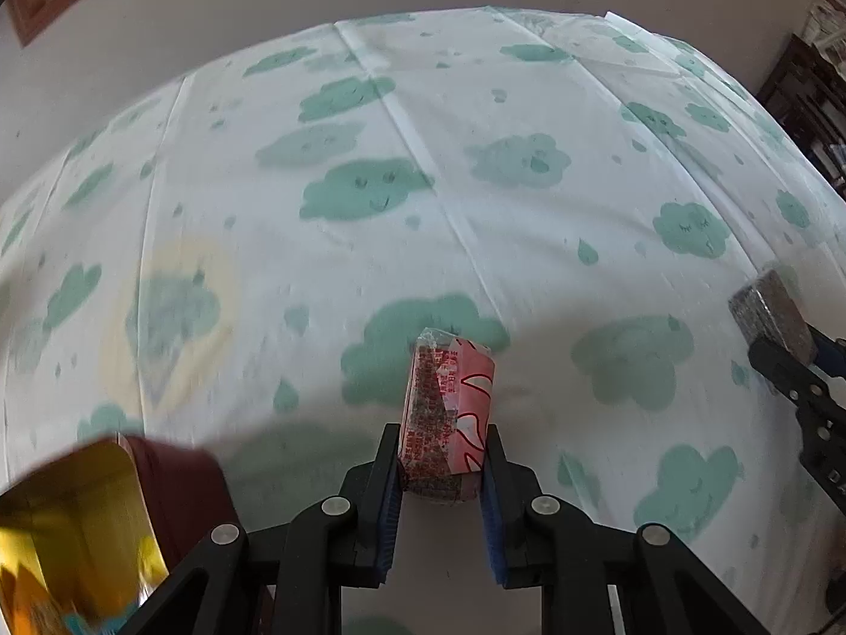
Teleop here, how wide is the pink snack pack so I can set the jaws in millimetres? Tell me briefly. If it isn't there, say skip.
24mm wide.
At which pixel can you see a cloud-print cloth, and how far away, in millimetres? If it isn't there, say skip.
(505, 113), 205mm
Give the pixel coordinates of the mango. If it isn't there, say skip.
skip
